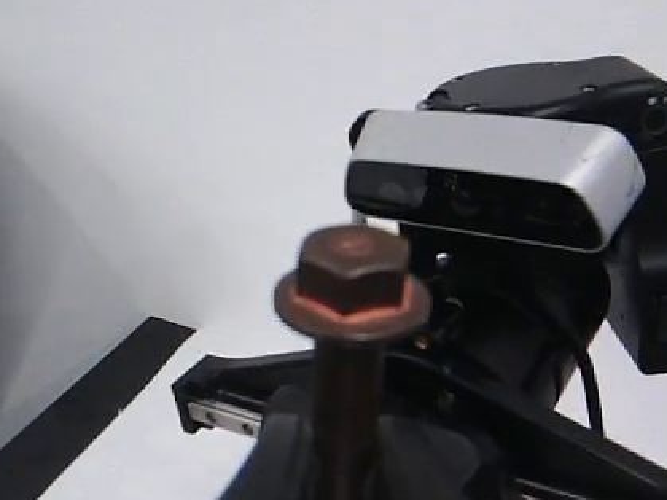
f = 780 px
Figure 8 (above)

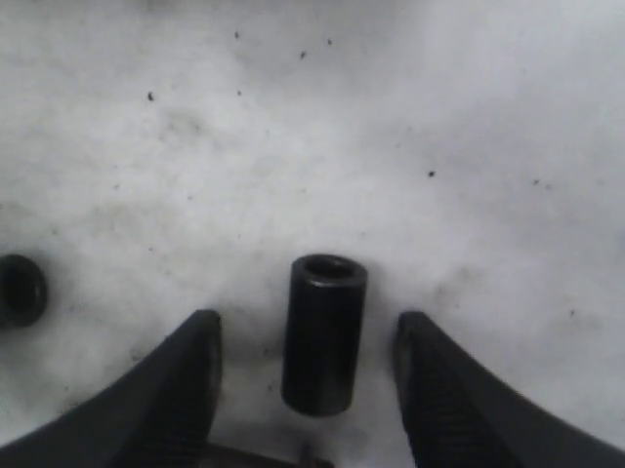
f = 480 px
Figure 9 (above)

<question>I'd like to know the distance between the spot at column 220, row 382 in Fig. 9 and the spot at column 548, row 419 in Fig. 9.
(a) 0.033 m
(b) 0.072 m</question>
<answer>b</answer>
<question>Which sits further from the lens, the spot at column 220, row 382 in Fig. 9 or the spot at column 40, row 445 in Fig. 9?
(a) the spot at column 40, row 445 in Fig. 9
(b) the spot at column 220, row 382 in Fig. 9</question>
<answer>b</answer>
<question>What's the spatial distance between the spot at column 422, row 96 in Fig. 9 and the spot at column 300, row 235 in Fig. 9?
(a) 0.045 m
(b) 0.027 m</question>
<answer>a</answer>
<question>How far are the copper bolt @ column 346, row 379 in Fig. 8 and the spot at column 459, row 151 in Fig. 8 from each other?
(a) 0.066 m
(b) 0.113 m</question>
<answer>b</answer>
